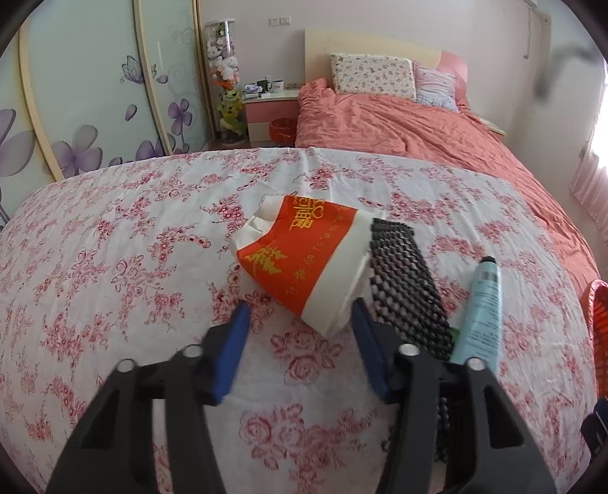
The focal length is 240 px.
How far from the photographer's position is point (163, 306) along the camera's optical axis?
0.140 metres

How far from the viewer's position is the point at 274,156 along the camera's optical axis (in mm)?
270

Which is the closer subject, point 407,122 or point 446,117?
point 407,122

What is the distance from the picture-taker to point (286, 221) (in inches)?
5.85

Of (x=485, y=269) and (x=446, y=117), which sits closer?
(x=485, y=269)

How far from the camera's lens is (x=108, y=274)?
0.154m

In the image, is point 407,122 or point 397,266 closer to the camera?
point 397,266

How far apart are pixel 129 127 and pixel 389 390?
1.407 m

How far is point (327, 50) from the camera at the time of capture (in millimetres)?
1365

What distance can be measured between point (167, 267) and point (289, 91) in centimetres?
186.1

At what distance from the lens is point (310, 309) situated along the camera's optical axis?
0.111 meters

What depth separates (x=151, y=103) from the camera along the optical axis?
3.253ft

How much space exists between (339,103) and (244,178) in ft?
4.256

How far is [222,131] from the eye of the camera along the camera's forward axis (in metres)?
1.817

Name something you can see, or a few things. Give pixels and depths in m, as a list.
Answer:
- floral tablecloth (108, 266): 0.160 m
- crushed red-and-white paper cup (303, 254): 0.123 m
- light blue tube (482, 309): 0.112 m
- nightstand (270, 110): 1.517 m

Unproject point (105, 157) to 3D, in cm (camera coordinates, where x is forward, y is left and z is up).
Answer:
(75.3, 90.9, 41.4)

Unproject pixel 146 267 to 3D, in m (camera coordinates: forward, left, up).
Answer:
(0.161, 0.127, -0.016)

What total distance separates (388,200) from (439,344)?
144 millimetres
